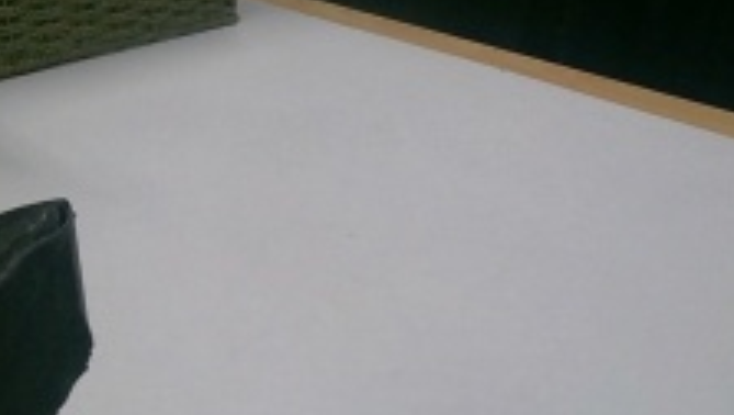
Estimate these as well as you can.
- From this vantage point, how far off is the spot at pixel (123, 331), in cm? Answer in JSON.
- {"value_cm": 24.7}
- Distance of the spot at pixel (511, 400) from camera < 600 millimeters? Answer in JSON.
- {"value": true}
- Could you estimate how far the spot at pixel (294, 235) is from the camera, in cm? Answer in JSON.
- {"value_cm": 30.5}
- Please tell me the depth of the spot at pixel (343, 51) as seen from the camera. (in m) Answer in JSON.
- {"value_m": 0.529}
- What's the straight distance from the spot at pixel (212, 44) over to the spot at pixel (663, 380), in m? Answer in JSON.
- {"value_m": 0.413}
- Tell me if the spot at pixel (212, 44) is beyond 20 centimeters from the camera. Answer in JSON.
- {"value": true}
